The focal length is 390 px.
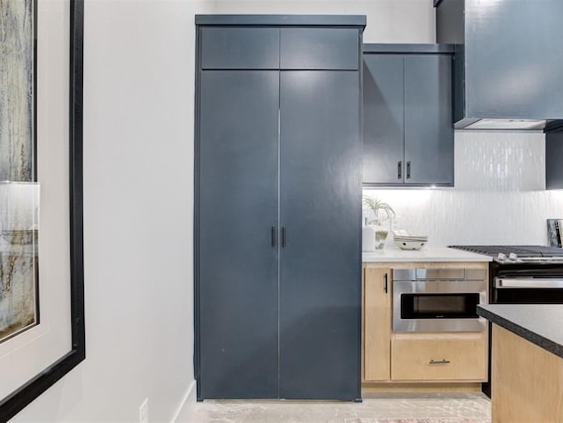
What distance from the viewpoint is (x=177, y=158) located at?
200 cm

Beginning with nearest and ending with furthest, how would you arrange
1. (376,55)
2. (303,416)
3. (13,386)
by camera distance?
1. (13,386)
2. (303,416)
3. (376,55)

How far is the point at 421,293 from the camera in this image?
241 centimetres

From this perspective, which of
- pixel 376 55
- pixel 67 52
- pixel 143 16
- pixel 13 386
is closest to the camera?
pixel 13 386

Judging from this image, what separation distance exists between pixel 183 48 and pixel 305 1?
4.60 ft

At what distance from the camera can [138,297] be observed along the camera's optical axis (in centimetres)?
148

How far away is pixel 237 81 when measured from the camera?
234cm

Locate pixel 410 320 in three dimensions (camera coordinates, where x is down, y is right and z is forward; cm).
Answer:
(68, 80, 241)

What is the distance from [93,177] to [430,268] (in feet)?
6.60

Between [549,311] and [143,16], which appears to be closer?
[549,311]

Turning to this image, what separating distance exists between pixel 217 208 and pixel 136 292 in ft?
3.16

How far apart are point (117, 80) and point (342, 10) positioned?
7.63 ft

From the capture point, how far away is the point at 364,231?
106 inches

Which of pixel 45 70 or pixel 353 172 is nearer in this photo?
pixel 45 70

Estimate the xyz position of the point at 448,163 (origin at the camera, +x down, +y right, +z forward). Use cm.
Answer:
(-34, 118, 274)

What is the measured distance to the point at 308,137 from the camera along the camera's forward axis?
2336mm

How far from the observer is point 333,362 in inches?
92.9

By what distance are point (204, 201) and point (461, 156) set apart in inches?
79.8

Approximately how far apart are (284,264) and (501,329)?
1.41 metres

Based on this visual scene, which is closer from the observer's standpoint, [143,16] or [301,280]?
[143,16]

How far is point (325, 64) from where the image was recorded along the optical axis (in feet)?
7.65

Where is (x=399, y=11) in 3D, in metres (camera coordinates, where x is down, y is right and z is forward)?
(-1.56, 0.92, 3.02)

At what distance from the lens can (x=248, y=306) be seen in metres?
2.35
